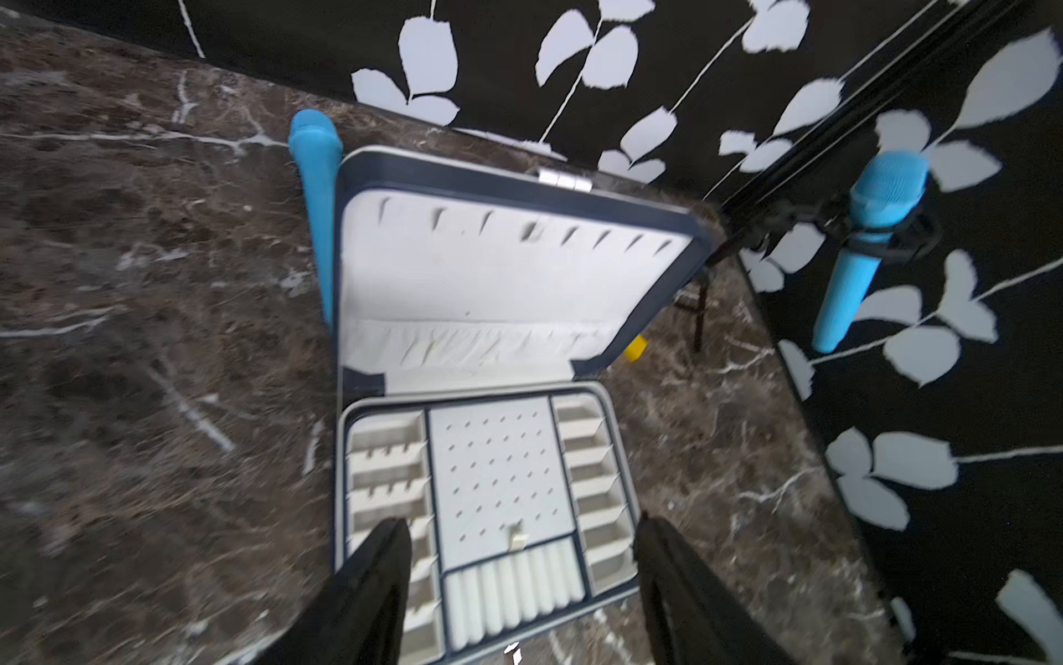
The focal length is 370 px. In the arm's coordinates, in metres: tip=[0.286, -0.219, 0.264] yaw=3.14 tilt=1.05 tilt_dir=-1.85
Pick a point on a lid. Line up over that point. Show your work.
Lid: pixel (504, 278)
Going straight down, the gripper lands at: (385, 543)
Error right in the picture ≈ 0.029 m
Error up in the picture ≈ 0.142 m
Picture right, in the arm's axes = (cos(yaw), sin(yaw)) = (cos(3.14), sin(3.14)) = (-1.000, 0.002)
Picture up, in the arm's axes = (-sin(yaw), cos(yaw)) = (-0.002, -1.000)
Move = error right * picture right + error up * picture up = 0.029 * (-1.000, 0.002) + 0.142 * (-0.002, -1.000) = (-0.029, -0.142) m
New position = tip + move = (0.286, -0.219) + (-0.029, -0.142) = (0.257, -0.361) m
Length of the move = sqrt((-0.029)^2 + (-0.142)^2) = 0.145 m
Lined up to begin with (within 0.02 m)? 0.145 >= 0.02, so no
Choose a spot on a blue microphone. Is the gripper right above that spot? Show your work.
Blue microphone: pixel (887, 190)
Going straight down, the gripper lands at: (385, 543)
Error right in the picture ≈ 0.341 m
Error up in the picture ≈ 0.250 m
Picture right, in the arm's axes = (cos(yaw), sin(yaw)) = (cos(3.14), sin(3.14)) = (-1.000, 0.002)
Picture up, in the arm's axes = (-sin(yaw), cos(yaw)) = (-0.002, -1.000)
Move = error right * picture right + error up * picture up = 0.341 * (-1.000, 0.002) + 0.250 * (-0.002, -1.000) = (-0.342, -0.249) m
New position = tip + move = (0.286, -0.219) + (-0.342, -0.249) = (-0.056, -0.468) m
Length of the move = sqrt((-0.342)^2 + (-0.249)^2) = 0.423 m
Lined up (within 0.02 m)? 0.423 >= 0.02, so no
